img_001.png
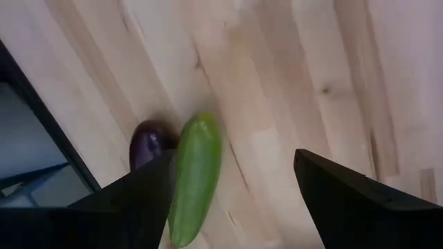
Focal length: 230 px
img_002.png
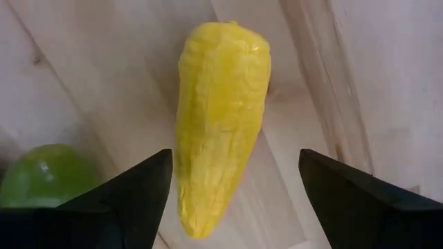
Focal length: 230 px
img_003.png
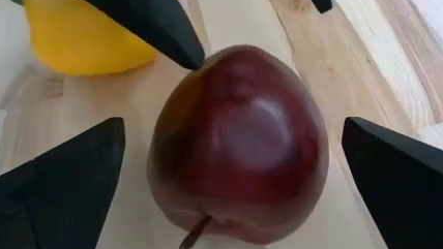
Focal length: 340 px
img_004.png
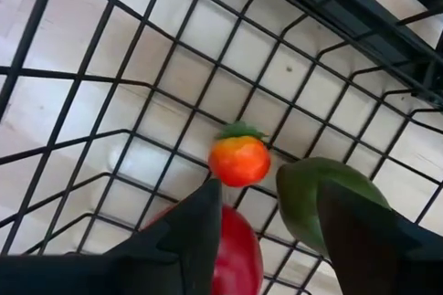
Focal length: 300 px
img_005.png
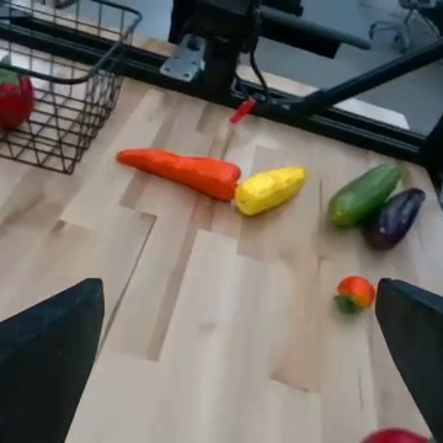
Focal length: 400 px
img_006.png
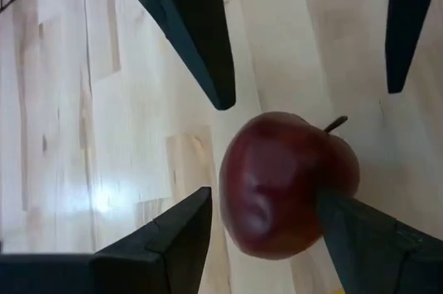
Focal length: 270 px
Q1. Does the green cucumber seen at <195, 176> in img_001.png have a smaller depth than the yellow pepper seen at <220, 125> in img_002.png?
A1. no

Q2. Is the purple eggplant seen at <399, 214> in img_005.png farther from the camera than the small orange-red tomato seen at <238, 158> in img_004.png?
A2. yes

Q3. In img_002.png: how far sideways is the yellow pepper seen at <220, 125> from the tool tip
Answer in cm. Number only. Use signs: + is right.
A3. -1.0

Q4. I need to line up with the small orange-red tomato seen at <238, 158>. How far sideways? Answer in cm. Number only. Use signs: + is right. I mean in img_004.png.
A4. -1.5

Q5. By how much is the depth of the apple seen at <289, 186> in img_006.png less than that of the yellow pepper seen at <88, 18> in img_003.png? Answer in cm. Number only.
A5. 3.8

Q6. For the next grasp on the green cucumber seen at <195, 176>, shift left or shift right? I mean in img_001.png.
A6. left

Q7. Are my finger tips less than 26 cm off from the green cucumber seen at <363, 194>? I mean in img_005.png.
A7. no

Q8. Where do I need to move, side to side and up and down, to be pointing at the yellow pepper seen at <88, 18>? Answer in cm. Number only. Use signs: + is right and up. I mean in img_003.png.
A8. -6.5, 2.8

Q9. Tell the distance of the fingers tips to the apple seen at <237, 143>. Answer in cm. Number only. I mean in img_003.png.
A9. 1.0

